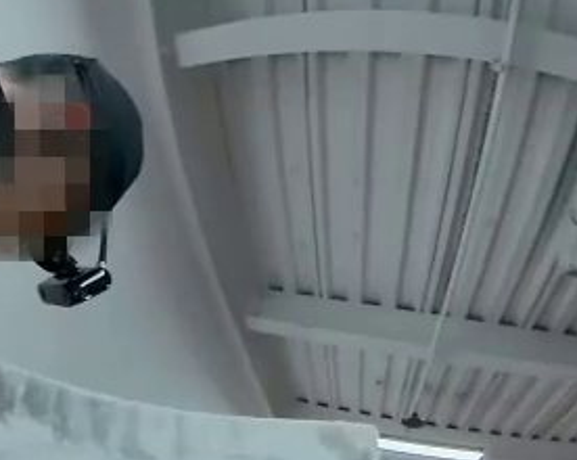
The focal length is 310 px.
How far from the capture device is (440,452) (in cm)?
188.3

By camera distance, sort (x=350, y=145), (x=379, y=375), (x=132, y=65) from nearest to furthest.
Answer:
(x=132, y=65) → (x=350, y=145) → (x=379, y=375)

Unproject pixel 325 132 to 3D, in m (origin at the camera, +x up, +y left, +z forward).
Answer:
(0.536, -0.186, 1.757)

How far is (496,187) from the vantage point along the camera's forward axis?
4.847 ft

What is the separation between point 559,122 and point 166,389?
261.3 centimetres

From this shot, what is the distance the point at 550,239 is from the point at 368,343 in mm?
1348

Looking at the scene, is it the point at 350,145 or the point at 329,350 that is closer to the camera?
the point at 350,145

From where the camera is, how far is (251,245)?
236.6 cm

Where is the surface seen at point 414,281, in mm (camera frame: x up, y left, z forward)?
(-323, -838, 1969)

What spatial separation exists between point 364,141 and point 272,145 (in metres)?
0.54

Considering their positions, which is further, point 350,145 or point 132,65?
point 350,145

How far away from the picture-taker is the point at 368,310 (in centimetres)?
212.8

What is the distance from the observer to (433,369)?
2306mm

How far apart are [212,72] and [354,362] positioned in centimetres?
245.9

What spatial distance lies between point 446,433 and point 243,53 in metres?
3.77

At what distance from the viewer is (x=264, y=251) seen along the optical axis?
2351 millimetres

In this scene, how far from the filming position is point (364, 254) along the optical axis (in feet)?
6.64

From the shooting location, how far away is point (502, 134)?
4.441 ft

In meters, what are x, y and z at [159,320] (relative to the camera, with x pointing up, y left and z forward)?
(-0.482, 0.744, 1.747)

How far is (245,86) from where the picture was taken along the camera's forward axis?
1807mm

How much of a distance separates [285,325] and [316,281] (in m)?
0.40

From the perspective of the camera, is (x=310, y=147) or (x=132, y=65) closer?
(x=132, y=65)

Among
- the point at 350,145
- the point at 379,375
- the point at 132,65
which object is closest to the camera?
the point at 132,65
